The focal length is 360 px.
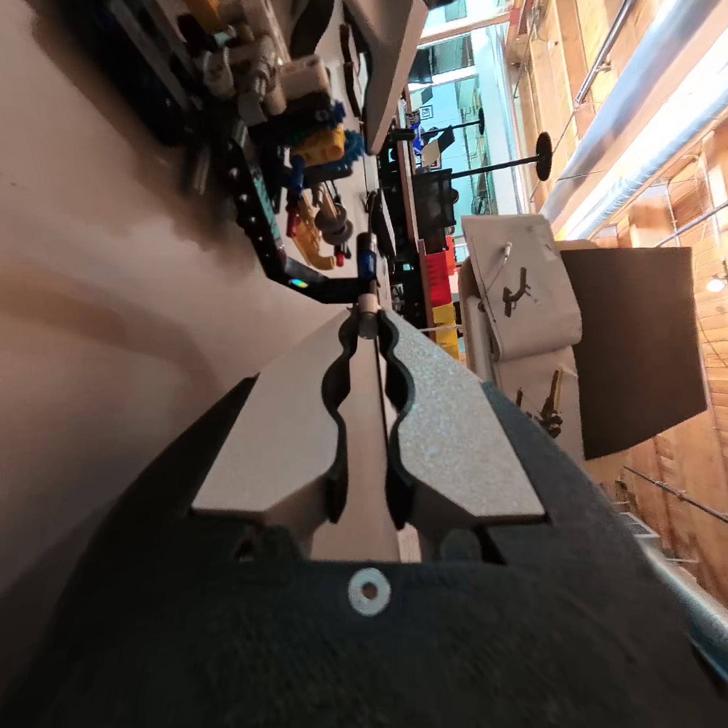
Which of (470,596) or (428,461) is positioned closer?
(470,596)

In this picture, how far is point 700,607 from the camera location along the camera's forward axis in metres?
3.189

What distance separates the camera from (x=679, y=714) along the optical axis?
42mm

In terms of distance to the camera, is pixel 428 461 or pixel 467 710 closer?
pixel 467 710

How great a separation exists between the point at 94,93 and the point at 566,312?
0.477 metres

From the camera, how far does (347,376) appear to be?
106mm

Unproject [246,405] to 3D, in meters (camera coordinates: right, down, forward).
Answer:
(-0.028, 0.009, 0.087)

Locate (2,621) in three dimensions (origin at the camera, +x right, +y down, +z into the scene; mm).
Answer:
(-67, 47, 72)

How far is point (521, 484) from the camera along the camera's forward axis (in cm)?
7.0

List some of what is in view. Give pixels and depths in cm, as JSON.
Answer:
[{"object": "white stand", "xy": [522, 282], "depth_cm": 44.1}, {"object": "black bent beam", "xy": [261, 220], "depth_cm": 13.5}, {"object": "model", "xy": [301, 99], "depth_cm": 12.5}]

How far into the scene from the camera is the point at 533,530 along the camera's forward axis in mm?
63

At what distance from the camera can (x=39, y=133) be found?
0.270 ft

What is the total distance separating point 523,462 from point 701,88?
3.675 metres

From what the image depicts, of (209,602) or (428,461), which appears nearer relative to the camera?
(209,602)

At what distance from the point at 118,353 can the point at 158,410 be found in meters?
0.021

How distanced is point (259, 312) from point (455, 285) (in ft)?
15.110

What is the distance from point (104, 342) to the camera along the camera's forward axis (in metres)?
0.096

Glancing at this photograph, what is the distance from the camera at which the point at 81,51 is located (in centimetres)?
9.4
